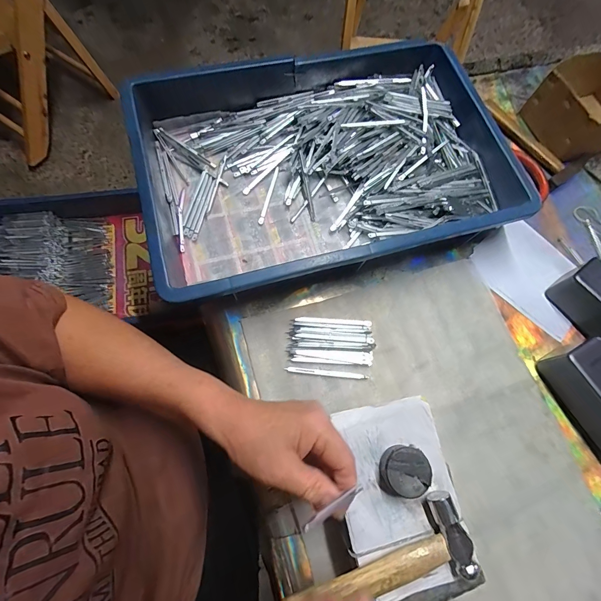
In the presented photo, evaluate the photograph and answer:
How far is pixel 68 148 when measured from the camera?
1.018 metres

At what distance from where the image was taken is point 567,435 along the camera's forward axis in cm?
37.2

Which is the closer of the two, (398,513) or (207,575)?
(398,513)

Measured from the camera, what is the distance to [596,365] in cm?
34.5

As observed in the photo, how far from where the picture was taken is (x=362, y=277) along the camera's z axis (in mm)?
412

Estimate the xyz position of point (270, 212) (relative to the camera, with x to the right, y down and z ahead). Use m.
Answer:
(-0.039, -0.112, 0.425)

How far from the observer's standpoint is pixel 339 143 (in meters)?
0.425

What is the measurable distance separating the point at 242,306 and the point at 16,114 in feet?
3.247

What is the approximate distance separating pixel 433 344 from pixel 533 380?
119 mm

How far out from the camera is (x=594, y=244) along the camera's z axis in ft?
1.473

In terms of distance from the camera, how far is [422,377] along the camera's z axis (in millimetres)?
381

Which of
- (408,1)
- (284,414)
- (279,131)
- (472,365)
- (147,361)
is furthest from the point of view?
(408,1)

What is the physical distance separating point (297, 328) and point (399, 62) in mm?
384

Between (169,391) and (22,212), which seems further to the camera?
(22,212)

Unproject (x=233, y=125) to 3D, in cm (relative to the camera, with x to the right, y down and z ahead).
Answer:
(-8.9, -23.2, 44.1)

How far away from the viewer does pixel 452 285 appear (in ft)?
1.365

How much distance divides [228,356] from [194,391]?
0.123m

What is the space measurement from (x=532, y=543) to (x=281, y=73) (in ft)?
1.947

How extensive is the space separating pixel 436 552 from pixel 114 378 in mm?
289

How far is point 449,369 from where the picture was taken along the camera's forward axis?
15.17 inches

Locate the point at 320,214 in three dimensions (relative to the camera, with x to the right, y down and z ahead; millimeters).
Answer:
(26, -111, 431)

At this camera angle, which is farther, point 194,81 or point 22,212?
point 22,212

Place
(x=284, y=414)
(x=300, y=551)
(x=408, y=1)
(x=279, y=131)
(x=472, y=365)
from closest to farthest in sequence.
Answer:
(x=284, y=414)
(x=300, y=551)
(x=472, y=365)
(x=279, y=131)
(x=408, y=1)
